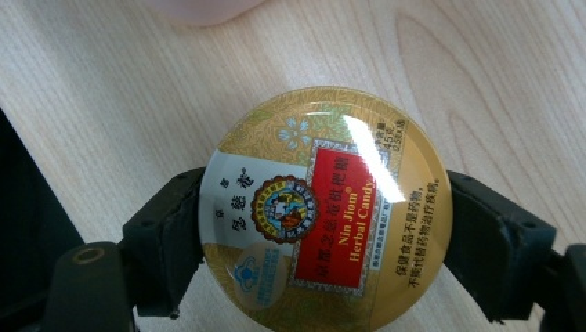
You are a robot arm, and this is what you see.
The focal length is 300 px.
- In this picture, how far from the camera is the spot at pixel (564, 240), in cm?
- Around 11 cm
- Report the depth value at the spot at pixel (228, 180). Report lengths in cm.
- Around 7 cm
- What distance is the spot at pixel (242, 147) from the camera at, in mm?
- Around 74 mm
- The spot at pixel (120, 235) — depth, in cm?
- Around 10 cm
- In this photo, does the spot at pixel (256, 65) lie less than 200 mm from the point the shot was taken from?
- Yes
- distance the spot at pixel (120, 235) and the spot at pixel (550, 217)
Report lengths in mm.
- Around 154 mm
